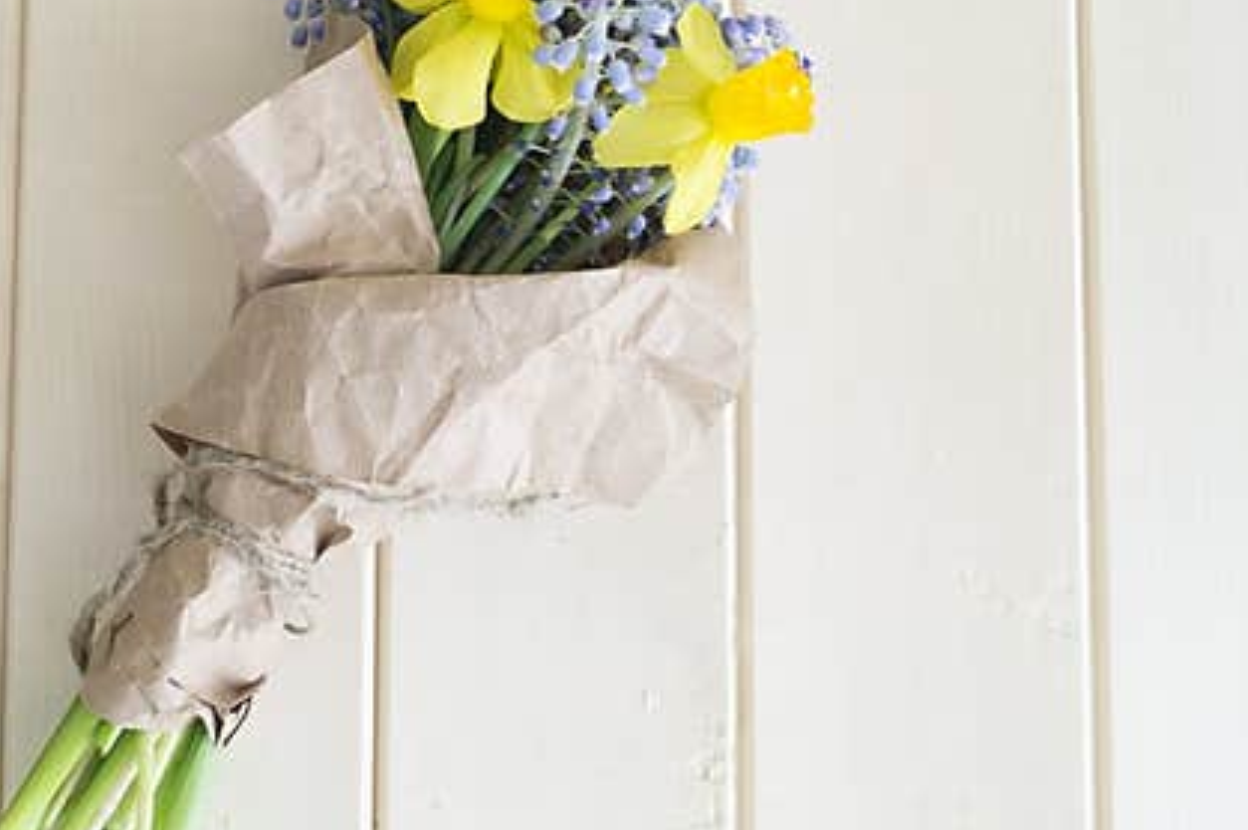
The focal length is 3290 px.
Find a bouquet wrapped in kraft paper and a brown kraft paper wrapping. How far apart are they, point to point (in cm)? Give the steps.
Bouquet wrapped in kraft paper: pixel (407, 309), depth ≈ 63.5 cm
Brown kraft paper wrapping: pixel (383, 392), depth ≈ 63.3 cm
Offset across the image ≈ 1.7 cm
Depth offset = 63.5 − 63.3 = 0.2 cm
Total distance = √(offset across the image² + depth offset²) = √(1.7² + 0.2²) = 1.7 cm
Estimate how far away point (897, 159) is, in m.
0.702
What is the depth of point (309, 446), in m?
0.637
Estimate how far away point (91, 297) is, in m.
0.694
